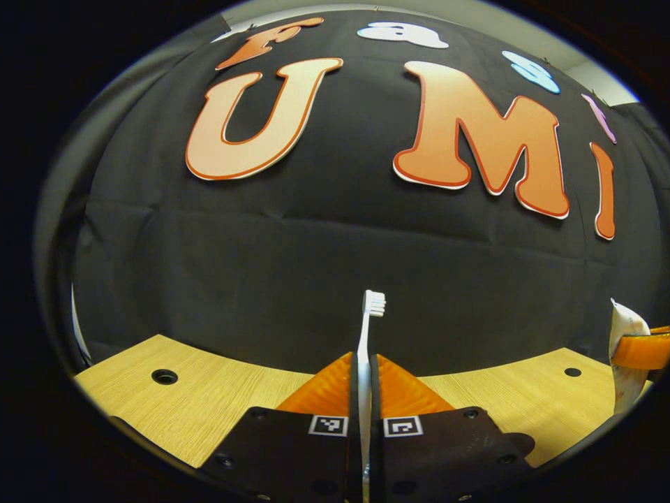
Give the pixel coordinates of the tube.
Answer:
[625,328]

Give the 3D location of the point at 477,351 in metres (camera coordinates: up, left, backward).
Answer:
(-0.222, -0.269, -0.326)

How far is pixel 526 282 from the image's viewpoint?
0.974 feet

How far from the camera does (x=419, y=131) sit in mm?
285

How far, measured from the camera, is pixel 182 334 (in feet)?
1.312

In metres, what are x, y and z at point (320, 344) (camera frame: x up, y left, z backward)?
(-0.181, 0.028, -0.357)

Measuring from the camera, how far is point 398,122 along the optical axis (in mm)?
294

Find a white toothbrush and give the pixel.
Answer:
(367, 328)

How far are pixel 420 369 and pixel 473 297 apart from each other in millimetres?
182

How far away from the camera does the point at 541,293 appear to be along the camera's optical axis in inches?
11.27

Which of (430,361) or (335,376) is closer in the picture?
(335,376)

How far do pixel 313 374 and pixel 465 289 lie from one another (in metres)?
0.329

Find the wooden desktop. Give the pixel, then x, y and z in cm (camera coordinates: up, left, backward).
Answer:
(206, 397), at (-27.3, 22.7, -24.9)

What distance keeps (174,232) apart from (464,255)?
1.791 ft

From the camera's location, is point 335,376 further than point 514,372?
No

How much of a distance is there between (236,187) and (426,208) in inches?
12.30

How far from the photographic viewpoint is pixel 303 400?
0.248 feet

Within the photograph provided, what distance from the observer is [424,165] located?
290 mm

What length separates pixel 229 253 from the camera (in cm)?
36.0

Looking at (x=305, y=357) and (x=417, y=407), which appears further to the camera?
(x=305, y=357)
